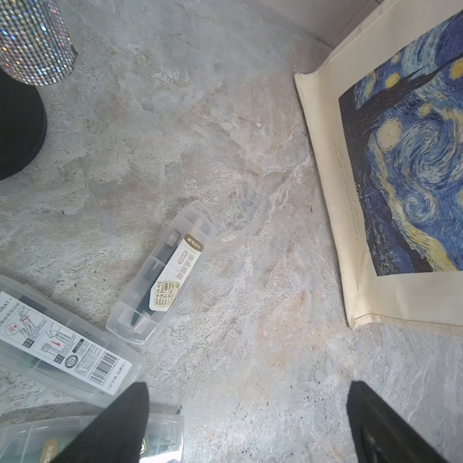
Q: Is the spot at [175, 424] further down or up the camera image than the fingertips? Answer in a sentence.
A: In the camera image, the spot at [175, 424] appears further down.
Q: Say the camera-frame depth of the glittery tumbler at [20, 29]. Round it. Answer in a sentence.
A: I'd say 12 centimetres.
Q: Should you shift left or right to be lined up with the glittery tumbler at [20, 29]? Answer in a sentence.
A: I'm going with left.
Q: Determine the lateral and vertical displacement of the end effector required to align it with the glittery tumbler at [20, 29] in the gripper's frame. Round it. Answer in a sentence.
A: Go 10 centimetres left and 12 centimetres up.
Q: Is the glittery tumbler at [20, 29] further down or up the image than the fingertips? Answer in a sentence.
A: In the image, the glittery tumbler at [20, 29] appears further up.
